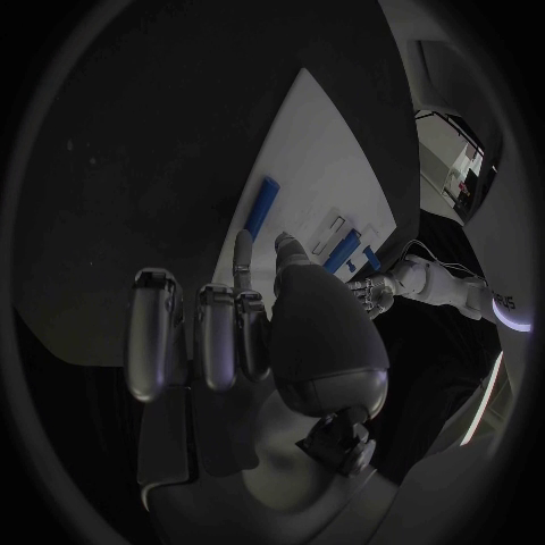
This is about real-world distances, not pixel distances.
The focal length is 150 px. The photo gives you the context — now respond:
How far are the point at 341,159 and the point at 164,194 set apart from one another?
158mm

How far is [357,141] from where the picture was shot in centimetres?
11.5

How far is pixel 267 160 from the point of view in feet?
0.344

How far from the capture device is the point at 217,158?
94 millimetres

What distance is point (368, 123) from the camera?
10.3 centimetres

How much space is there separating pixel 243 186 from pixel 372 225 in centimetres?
24.2

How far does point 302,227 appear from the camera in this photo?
17.1cm

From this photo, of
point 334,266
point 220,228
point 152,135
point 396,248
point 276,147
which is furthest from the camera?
point 396,248

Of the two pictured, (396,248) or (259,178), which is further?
(396,248)

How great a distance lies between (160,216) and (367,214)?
0.865ft

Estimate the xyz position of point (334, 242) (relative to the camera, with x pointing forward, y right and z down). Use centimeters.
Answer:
(19.7, 9.1, -3.3)

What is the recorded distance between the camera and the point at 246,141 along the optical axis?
0.093 m

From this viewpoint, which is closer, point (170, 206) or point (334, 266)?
point (170, 206)

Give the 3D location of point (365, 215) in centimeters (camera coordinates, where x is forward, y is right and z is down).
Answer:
(20.3, 15.0, -7.0)

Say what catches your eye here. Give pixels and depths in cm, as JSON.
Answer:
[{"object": "white board", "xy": [307, 137], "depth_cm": 10.1}]

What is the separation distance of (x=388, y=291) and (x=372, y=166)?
0.325 meters

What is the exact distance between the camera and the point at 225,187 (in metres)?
0.111

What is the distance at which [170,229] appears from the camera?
114 mm
